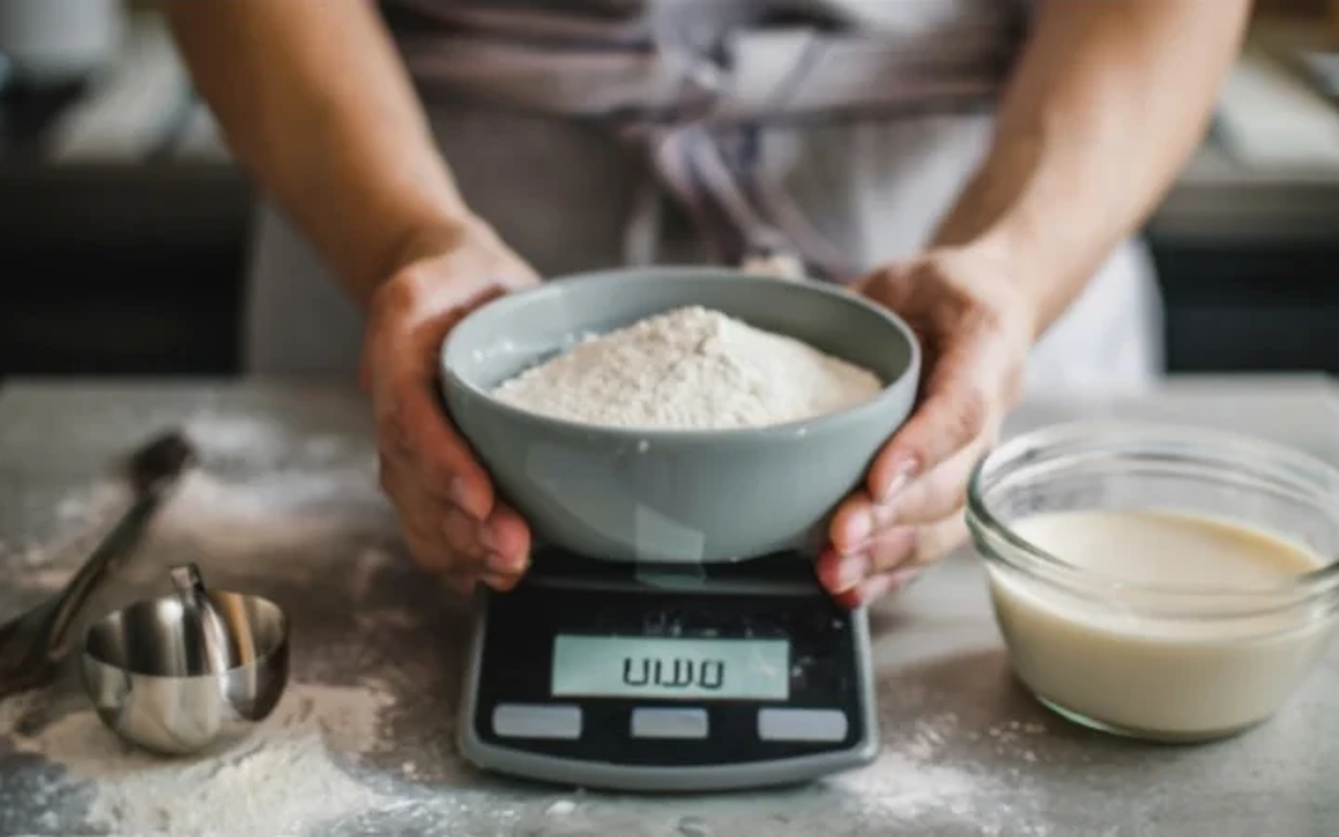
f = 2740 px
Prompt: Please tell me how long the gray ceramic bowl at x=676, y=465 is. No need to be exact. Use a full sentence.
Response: The real-world length of the gray ceramic bowl at x=676, y=465 comes to approximately 15 cm.

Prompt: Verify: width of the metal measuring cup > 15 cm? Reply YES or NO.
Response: NO

